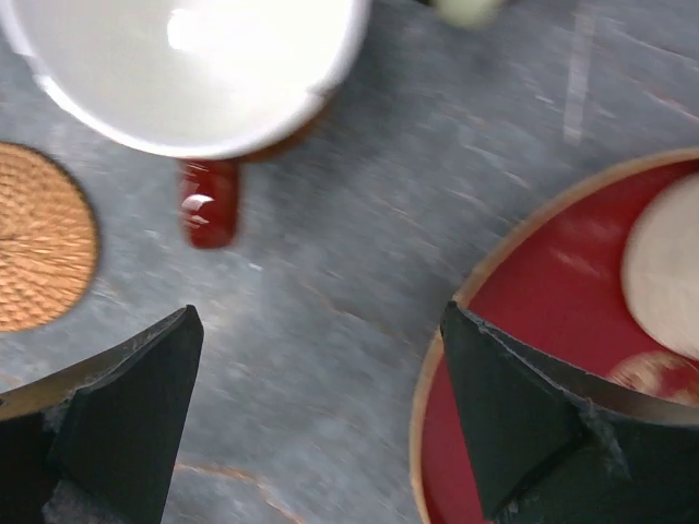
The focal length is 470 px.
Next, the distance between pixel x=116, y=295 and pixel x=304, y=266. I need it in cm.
They're about 10.2 centimeters apart.
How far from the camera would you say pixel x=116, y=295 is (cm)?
About 24.6 centimeters from the camera.
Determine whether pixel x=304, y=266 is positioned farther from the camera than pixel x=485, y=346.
Yep
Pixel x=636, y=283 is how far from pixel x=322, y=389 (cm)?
Close to 18.0 centimeters.
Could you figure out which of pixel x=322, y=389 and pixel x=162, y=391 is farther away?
My answer is pixel x=322, y=389.
